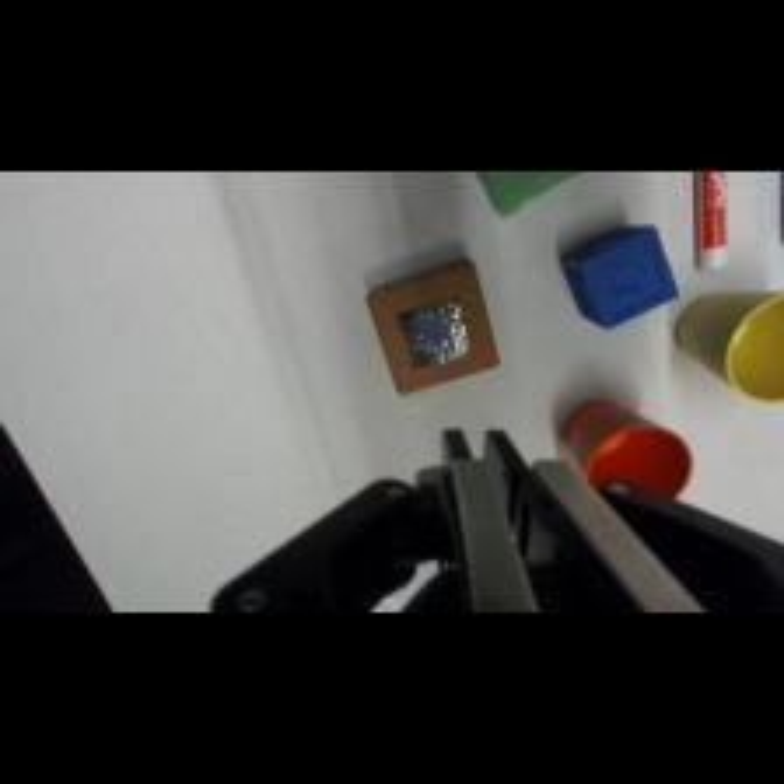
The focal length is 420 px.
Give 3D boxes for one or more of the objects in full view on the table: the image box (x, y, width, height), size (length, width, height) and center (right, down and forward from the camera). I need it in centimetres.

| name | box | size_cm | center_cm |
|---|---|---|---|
| blue block | [560, 228, 119, 101] | [6.4, 6.3, 4.9] | [17.4, -9.2, 33.9] |

